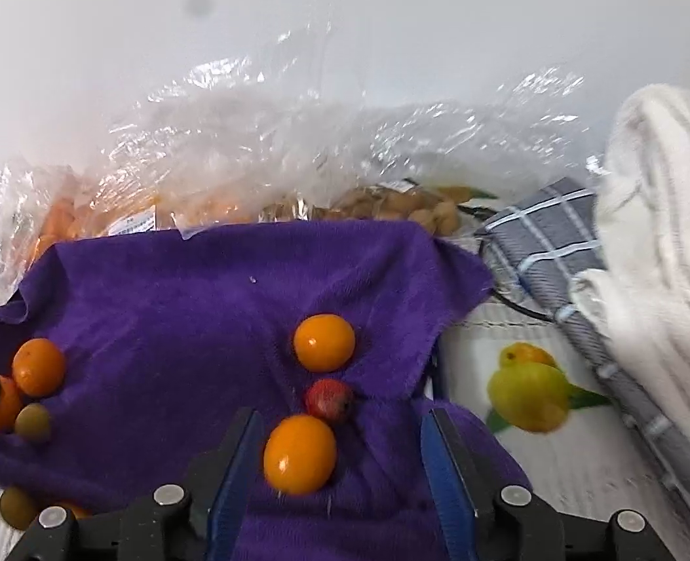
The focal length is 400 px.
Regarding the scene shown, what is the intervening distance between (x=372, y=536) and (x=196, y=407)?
126 millimetres

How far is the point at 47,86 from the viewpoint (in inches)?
12.00

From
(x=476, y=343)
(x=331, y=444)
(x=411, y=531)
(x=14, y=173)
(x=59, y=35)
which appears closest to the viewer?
(x=411, y=531)

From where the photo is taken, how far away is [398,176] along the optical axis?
26.0cm

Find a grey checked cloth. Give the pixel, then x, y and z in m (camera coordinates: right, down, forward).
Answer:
(659, 425), at (0.156, 0.067, 0.144)

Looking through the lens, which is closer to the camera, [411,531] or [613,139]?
[411,531]

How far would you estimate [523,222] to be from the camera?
0.260 m

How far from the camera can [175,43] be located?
11.69 inches

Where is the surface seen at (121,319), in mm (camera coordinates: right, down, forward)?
(-165, 26, 264)

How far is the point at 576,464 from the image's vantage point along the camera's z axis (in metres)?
0.163

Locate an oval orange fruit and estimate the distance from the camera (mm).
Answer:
(299, 453), 155 mm

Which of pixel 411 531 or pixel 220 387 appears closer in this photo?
pixel 411 531

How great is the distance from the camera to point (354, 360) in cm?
21.7

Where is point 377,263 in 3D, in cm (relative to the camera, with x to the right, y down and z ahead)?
(2.1, -1.1, 26.0)

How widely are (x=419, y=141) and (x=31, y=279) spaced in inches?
12.81

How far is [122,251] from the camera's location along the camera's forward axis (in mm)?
295

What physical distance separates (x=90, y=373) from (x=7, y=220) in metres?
0.222

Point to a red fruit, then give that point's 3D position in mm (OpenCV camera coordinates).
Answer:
(329, 399), at (-7, 55, 183)

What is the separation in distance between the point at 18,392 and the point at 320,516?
215 mm

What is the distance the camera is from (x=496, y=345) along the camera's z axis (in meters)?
0.231

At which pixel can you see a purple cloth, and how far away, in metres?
(216,303), 0.270 metres
